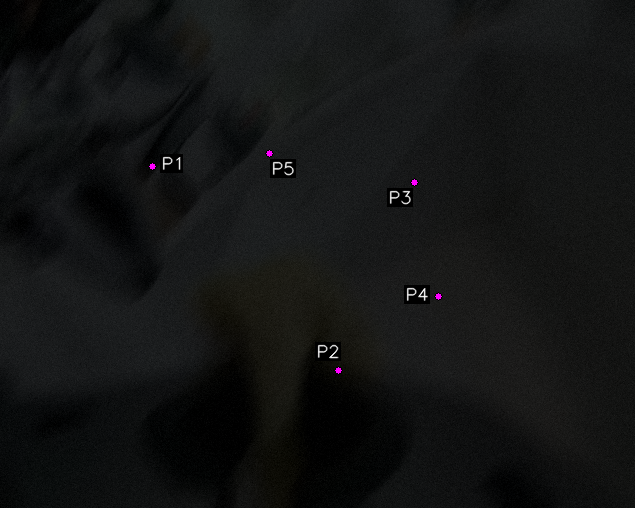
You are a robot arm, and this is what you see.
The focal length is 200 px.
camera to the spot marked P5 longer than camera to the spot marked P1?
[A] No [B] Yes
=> [A] No
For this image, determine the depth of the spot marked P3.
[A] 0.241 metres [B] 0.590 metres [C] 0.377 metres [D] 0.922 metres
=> [A] 0.241 metres
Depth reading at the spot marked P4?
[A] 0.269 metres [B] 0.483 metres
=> [A] 0.269 metres
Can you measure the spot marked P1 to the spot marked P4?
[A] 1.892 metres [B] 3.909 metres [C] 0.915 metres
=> [A] 1.892 metres
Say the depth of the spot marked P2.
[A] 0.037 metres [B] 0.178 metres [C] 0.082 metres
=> [C] 0.082 metres
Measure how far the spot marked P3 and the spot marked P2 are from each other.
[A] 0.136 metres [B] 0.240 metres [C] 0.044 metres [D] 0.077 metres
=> [B] 0.240 metres
